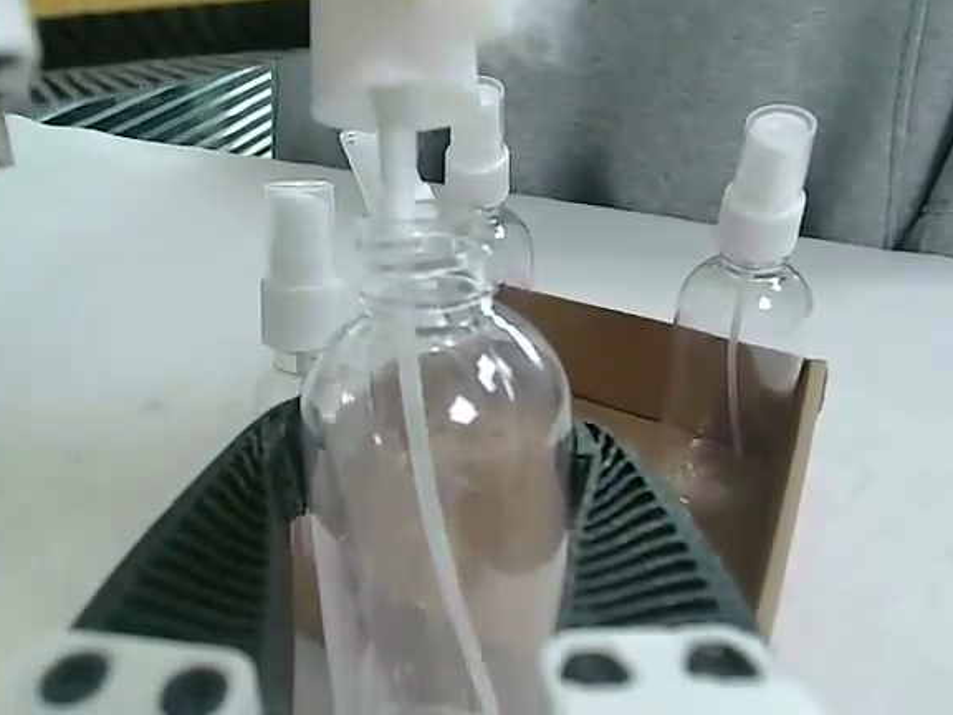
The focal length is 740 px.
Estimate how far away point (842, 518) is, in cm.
28.4
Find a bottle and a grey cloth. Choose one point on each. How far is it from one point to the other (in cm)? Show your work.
Bottle: pixel (437, 401), depth ≈ 10.9 cm
Grey cloth: pixel (669, 27), depth ≈ 41.1 cm
Gap across the image ≈ 21.3 cm
Depth gap = 41.1 - 10.9 = 30.2 cm
Straight-line distance = √(gap across the image² + depth gap²) = √(21.3² + 30.2²) = 37.0 cm
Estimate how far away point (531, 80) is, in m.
0.46
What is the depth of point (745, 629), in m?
0.08
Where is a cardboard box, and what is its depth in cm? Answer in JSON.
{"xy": [614, 355], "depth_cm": 30.8}
